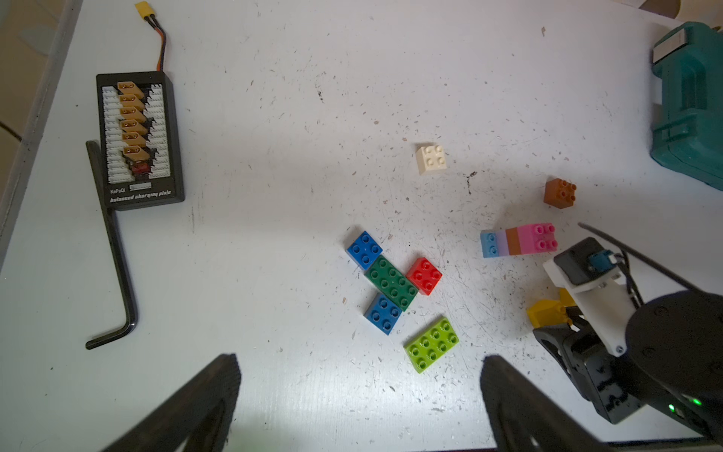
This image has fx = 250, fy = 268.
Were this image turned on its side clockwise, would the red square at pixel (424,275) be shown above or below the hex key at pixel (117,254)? below
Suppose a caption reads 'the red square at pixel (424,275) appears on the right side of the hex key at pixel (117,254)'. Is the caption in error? no
